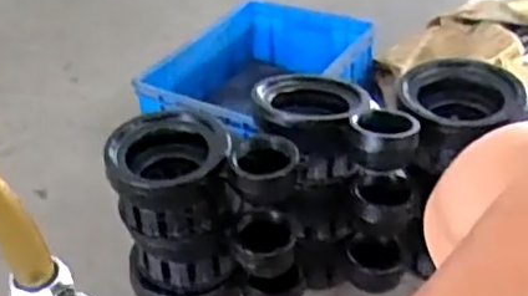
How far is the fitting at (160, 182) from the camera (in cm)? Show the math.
Endpoints: (103, 148), (231, 148)
True span ≈ 15.3 cm
Apparent span = 231 − 103 = 128 px
Focal length ≈ 710 px
Distance from the camera = focal length × true span / apparent span = 710 × 15.3 / 128 = 84.9 cm
